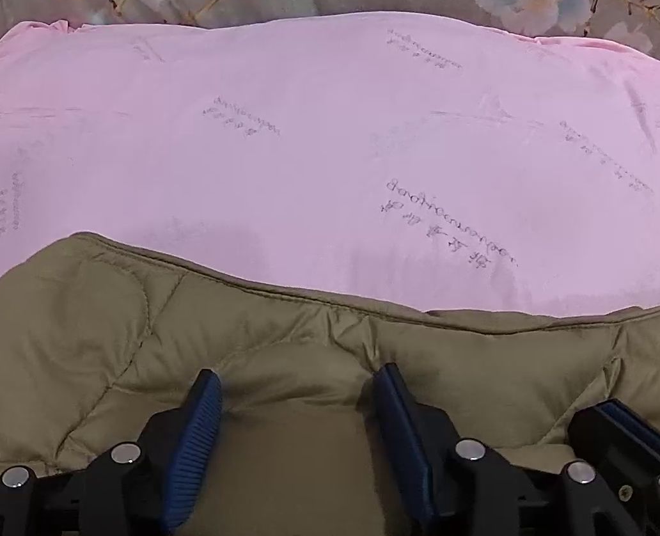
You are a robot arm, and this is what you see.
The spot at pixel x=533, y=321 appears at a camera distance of 132 millimeters.
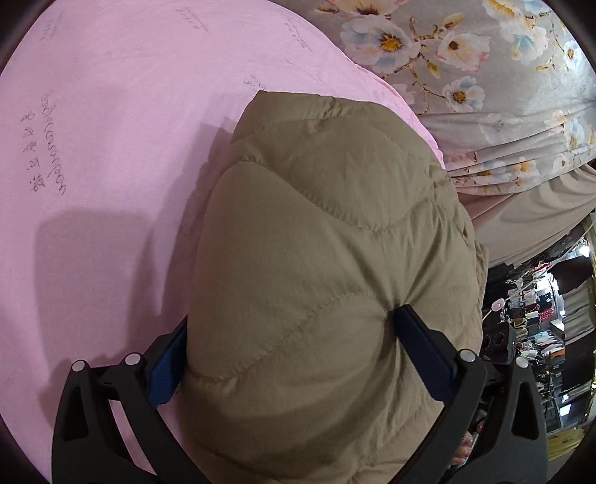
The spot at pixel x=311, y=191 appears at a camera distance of 103 millimeters.
